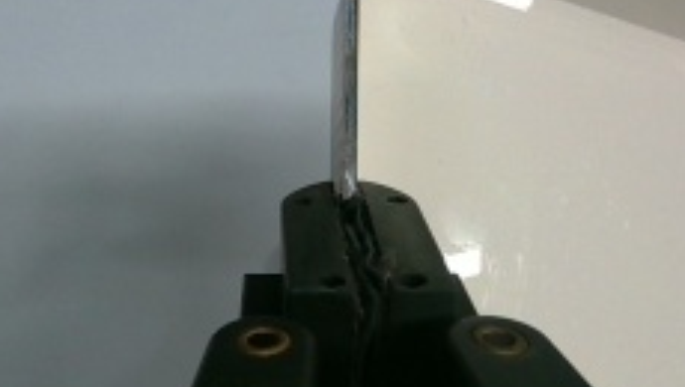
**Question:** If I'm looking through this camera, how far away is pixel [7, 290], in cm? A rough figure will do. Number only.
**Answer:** 21

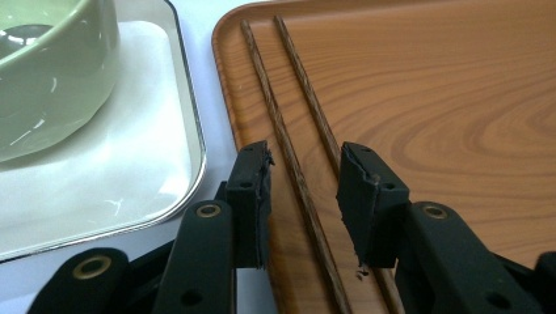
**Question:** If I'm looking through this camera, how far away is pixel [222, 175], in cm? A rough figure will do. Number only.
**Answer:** 14

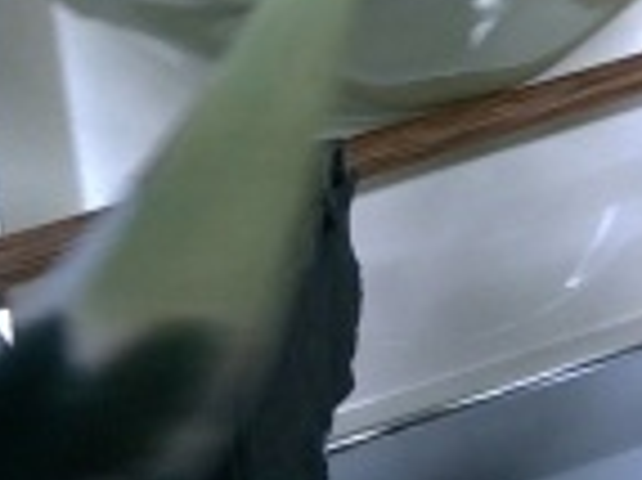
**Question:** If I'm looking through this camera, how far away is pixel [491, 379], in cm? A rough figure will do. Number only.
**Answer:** 14

